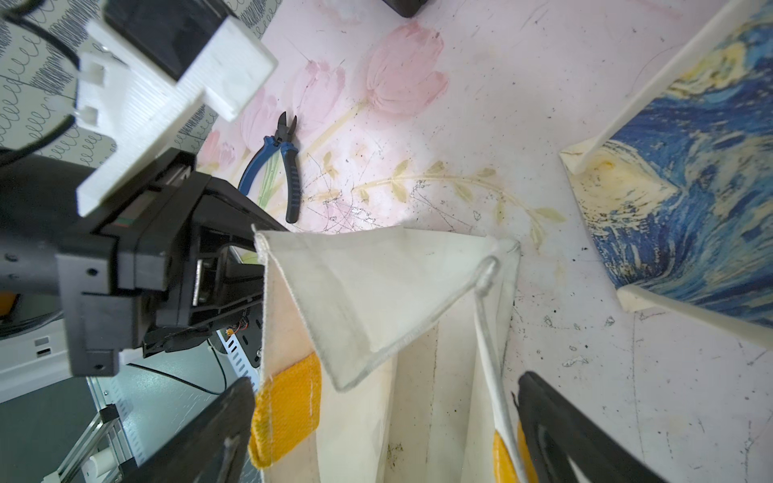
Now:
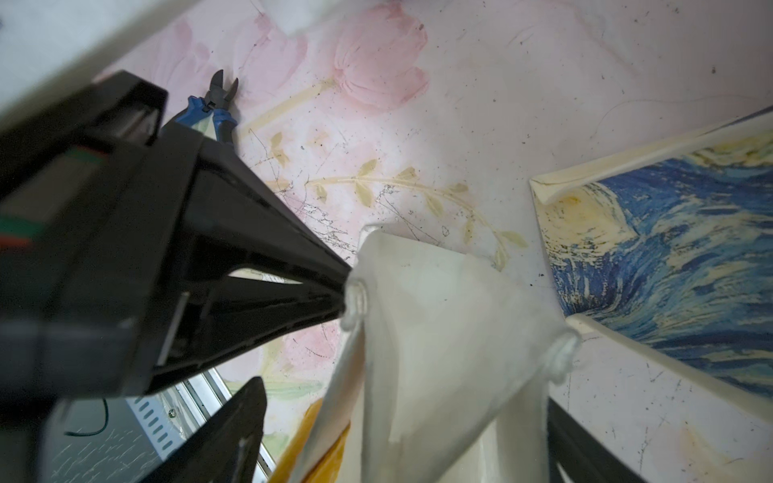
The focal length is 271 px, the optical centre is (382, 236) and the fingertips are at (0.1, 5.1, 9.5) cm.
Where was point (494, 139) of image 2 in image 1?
[517, 119]
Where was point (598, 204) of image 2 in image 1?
[626, 163]
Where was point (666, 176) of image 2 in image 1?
[664, 117]
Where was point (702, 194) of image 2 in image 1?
[705, 127]
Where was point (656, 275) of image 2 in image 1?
[705, 229]
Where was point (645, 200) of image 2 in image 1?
[663, 147]
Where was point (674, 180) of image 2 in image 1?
[672, 119]
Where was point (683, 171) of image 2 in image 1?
[674, 108]
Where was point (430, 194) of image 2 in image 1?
[459, 183]
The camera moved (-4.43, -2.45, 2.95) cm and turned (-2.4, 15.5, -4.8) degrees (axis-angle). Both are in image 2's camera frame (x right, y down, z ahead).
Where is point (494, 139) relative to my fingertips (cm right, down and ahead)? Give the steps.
Match in image 1: (517, 119)
Lens distortion: small
Corrected for the turn = (517, 119) rotated by (2.4, -15.5, 4.8) degrees = (445, 125)
Shift in x = 445 - 494 = -49 px
Pixels from centre = 445 - 382 = 63 px
Depth = (focal length * move right - pixels from centre * move ahead) / shift = (271 * (-4.43) - 63 * 2.95) / (-49) = (-1200.53 - 185.85) / (-49) = -1386.38 / (-49) = 28.3 cm
Right of the camera: about 11.7 cm
Down from the camera: about -9.5 cm
Offset = (right, down, depth) - fingertips = (11.7, -9.5, 28.3) - (0.1, 5.1, 9.5) = (11.6, -14.6, 18.8) cm
If I closed now, would that point be between the fingertips? no
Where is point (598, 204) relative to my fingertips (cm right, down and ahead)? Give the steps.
Match in image 1: (626, 163)
Lens distortion: small
Corrected for the turn = (626, 163) rotated by (2.4, -15.5, 4.8) degrees = (523, 179)
Shift in x = 523 - 598 = -75 px
Pixels from centre = 523 - 382 = 141 px
Depth = (focal length * move right - pixels from centre * move ahead) / shift = (271 * (-4.43) - 141 * 2.95) / (-75) = (-1200.53 - 415.95) / (-75) = -1616.48 / (-75) = 21.6 cm
Right of the camera: about 17.2 cm
Down from the camera: about -2.4 cm
Offset = (right, down, depth) - fingertips = (17.2, -2.4, 21.6) - (0.1, 5.1, 9.5) = (17.1, -7.5, 12.1) cm
If I closed now, would that point be between the fingertips? no
